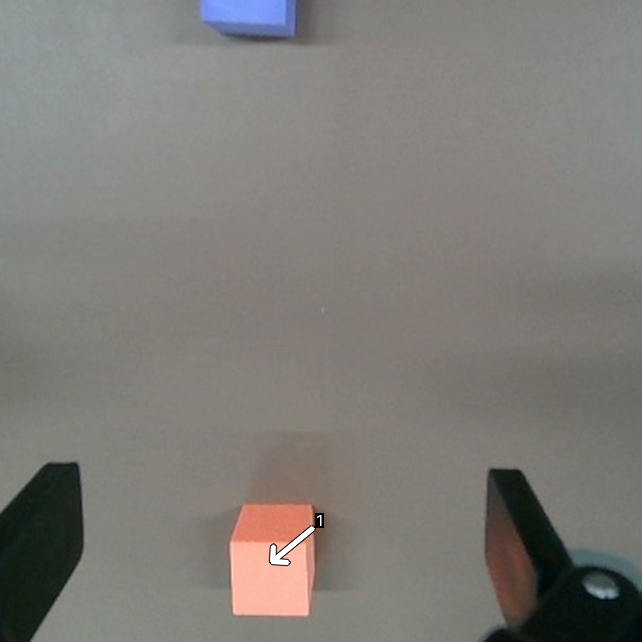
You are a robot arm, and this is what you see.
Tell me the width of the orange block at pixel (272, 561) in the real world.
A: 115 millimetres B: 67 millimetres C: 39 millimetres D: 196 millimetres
B
